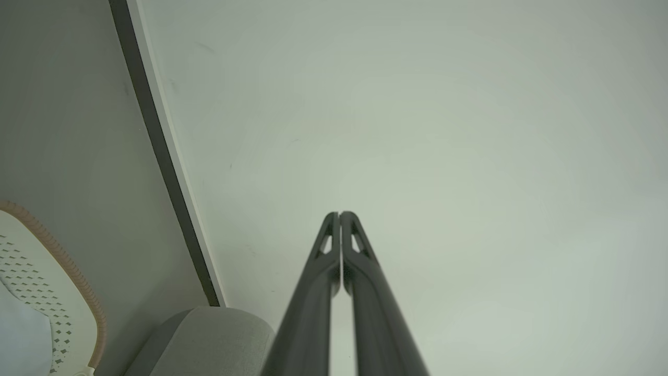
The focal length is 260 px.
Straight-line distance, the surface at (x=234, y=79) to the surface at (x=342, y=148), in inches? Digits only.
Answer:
11.3
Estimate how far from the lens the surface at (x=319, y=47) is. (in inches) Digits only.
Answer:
20.5
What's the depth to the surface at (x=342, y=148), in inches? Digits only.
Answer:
24.6
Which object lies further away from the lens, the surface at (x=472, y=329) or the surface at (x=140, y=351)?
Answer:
surface at (x=472, y=329)
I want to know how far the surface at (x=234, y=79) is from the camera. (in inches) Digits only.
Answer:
21.9
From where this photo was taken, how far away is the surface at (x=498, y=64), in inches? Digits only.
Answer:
20.5
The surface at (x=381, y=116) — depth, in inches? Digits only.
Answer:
23.0
